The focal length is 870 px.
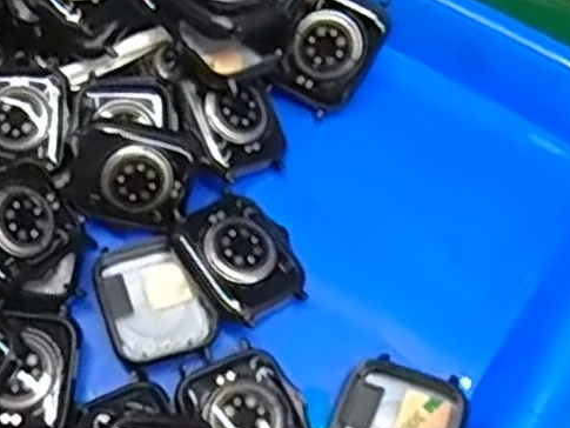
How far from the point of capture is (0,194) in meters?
0.282

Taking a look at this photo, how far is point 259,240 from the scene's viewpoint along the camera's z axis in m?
0.307

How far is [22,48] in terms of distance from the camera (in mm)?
327

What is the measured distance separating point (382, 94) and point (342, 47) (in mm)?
25

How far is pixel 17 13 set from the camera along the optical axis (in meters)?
0.321

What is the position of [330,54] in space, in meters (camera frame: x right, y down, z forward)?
(0.015, -0.059, 0.331)

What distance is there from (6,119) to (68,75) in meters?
0.032

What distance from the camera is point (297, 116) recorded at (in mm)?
340

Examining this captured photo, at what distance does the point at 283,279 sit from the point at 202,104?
7.0cm

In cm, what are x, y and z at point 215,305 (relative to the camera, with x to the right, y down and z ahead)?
(-2.5, 3.1, 30.0)

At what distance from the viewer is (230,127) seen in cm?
31.9

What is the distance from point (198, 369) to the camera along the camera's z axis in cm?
29.6

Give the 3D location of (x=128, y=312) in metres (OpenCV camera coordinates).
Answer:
(-0.056, 0.035, 0.304)

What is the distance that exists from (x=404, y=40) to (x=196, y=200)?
0.322ft

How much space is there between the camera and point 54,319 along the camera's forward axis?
288 millimetres

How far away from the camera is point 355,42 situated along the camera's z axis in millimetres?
330
